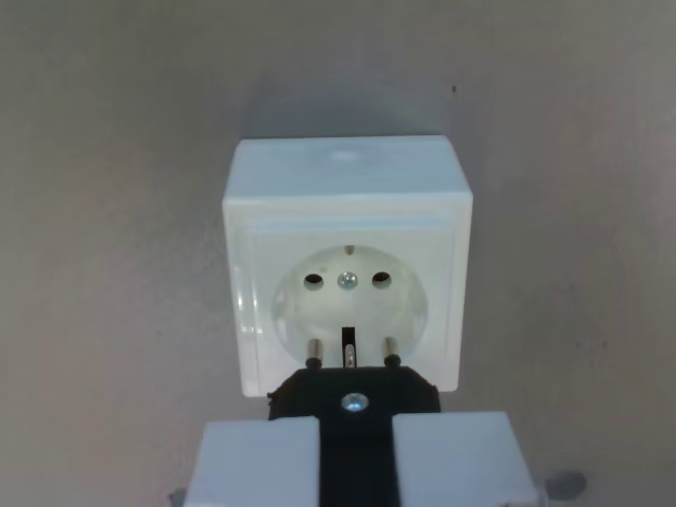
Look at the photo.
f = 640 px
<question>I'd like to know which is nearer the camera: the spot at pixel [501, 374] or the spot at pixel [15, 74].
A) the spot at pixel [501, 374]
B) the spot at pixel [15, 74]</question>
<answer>B)</answer>
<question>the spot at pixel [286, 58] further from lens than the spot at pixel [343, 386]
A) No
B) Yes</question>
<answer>B)</answer>
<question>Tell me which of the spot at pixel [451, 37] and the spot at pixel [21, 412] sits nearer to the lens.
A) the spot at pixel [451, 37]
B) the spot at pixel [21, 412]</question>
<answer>A)</answer>
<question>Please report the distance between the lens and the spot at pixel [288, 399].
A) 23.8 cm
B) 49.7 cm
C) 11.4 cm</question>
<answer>C)</answer>
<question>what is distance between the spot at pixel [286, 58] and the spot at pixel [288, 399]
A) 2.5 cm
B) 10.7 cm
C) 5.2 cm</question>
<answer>B)</answer>
